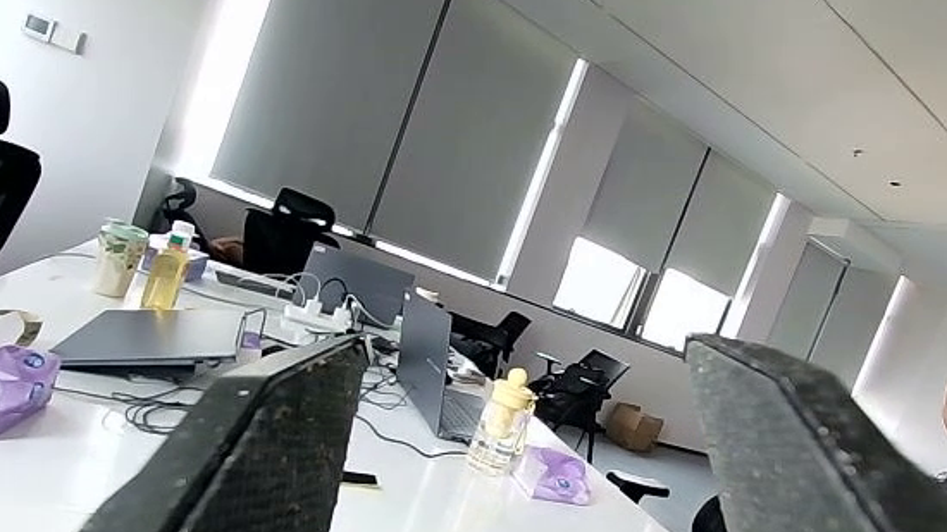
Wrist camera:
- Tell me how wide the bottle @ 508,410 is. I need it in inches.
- Just about 3.3 inches.
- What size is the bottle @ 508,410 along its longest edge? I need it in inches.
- It measures roughly 7.4 inches.
